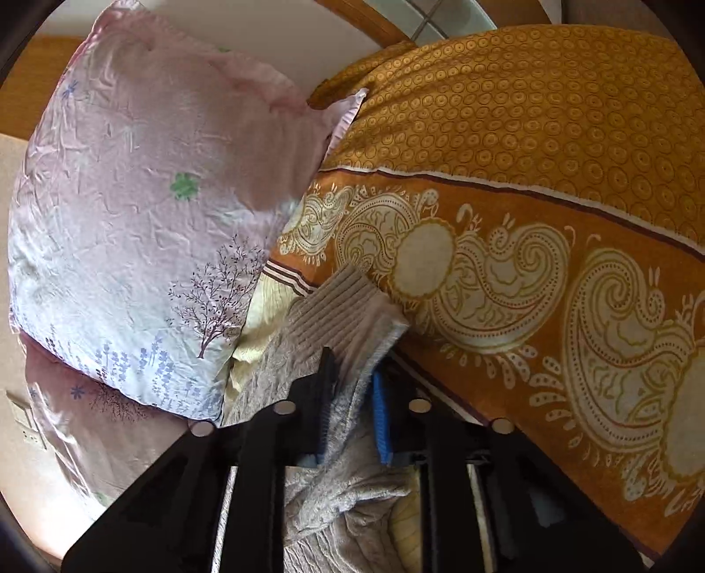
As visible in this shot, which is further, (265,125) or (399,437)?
(265,125)

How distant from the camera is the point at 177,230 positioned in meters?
0.185

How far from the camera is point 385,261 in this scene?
15.3 centimetres

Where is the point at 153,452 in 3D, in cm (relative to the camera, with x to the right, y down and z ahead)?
(-29.1, 24.2, 25.9)

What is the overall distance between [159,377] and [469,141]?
361mm

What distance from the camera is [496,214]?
4.22 inches

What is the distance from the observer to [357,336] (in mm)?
126

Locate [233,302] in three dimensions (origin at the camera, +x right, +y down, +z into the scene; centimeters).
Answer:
(-11.6, 1.6, 24.8)

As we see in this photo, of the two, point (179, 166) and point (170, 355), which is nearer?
point (179, 166)

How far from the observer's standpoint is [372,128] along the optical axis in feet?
0.660

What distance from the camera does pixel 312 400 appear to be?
0.087 m

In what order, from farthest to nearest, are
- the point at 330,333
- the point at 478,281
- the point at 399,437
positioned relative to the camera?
1. the point at 330,333
2. the point at 478,281
3. the point at 399,437

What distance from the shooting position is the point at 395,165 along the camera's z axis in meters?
0.168

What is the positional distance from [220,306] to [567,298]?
0.263 m

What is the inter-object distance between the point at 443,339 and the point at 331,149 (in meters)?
0.221

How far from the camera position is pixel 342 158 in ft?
0.698

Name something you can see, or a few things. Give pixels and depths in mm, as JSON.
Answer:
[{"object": "orange patterned bedspread", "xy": [529, 176], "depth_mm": 96}, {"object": "ribbed cuff", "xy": [343, 308], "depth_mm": 148}]
